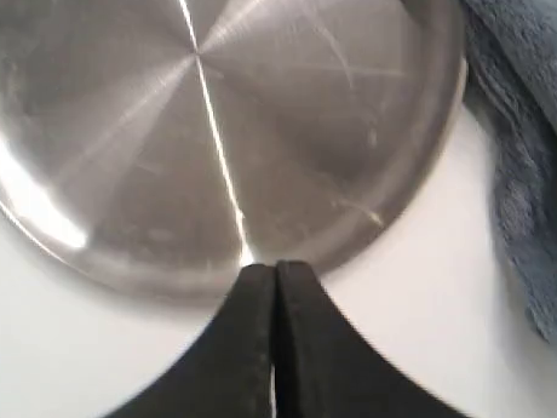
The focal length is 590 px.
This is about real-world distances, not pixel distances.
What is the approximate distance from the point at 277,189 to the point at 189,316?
0.09 m

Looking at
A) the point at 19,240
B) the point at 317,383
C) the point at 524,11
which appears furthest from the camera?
the point at 19,240

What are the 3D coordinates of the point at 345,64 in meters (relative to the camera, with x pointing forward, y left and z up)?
(0.286, -0.033, 0.070)

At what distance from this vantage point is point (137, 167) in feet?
1.04

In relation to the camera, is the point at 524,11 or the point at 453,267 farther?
the point at 453,267

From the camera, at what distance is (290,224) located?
306 millimetres

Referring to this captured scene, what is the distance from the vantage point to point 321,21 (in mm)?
284

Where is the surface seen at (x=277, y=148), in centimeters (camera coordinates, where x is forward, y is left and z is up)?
(30.1, 0.0, 3.1)

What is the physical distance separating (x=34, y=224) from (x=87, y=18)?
11.3cm

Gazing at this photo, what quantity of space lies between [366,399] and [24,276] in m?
0.31

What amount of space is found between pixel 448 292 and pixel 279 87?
132mm

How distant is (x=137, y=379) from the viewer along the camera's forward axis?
13.49 inches

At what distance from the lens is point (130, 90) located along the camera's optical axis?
0.31 meters

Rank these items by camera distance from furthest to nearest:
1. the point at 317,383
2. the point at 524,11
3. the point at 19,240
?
the point at 19,240, the point at 524,11, the point at 317,383

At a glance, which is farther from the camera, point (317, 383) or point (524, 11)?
point (524, 11)

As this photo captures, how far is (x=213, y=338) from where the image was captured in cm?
8.6

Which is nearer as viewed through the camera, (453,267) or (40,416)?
(453,267)

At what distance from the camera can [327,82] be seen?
0.949ft

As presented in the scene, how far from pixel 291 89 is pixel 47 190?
14.3cm

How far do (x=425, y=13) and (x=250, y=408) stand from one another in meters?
0.24

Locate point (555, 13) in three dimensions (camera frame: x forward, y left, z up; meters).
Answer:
(0.229, -0.107, 0.075)

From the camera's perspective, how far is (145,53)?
0.30 meters

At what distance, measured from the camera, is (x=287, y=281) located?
0.11m
